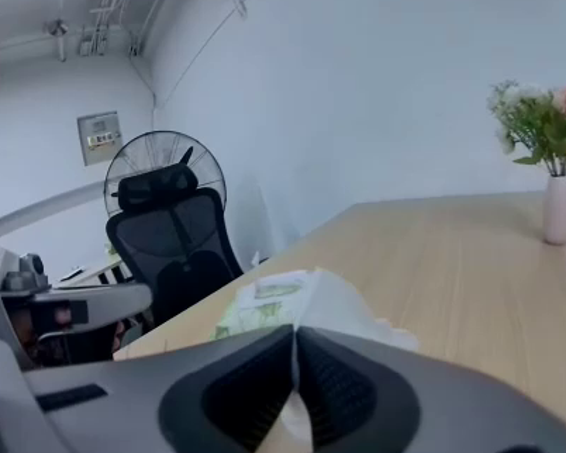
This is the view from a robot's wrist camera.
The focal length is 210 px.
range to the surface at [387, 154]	783 mm
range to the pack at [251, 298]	268 mm
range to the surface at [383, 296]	295 mm
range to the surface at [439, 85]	555 mm
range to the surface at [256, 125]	1225 mm
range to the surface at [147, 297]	179 mm
